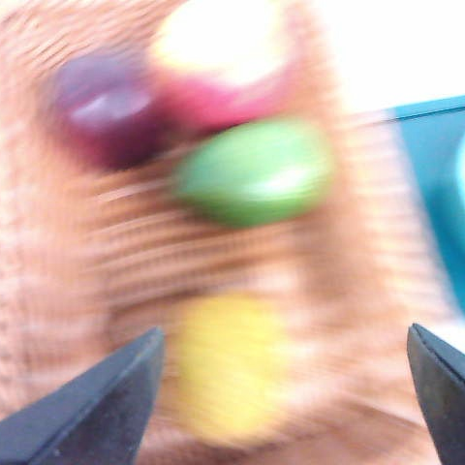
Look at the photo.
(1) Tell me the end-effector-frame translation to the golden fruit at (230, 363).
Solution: 2.8 cm to the left; 5.8 cm down; 6.5 cm forward
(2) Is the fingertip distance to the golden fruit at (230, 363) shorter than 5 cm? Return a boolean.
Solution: false
